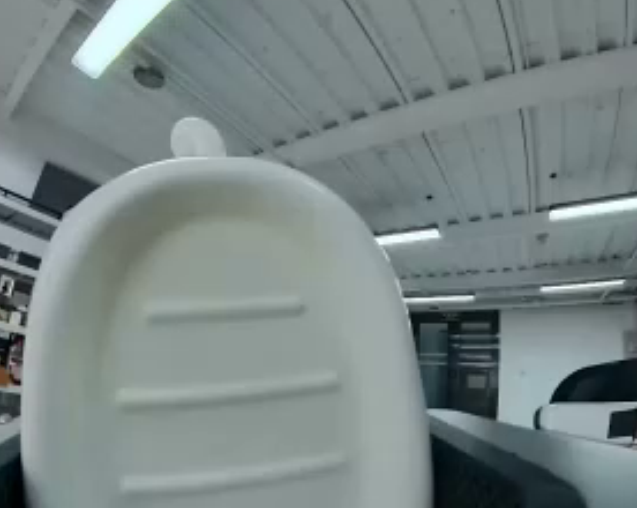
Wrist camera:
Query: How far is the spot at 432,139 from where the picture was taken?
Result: 2.61m
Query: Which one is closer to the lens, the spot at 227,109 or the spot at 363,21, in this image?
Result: The spot at 363,21
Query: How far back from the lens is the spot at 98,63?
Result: 1.48m
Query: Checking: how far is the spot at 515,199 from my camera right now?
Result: 3.33m
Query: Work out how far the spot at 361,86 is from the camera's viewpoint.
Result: 2.16m
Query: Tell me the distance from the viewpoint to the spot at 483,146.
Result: 2.64m
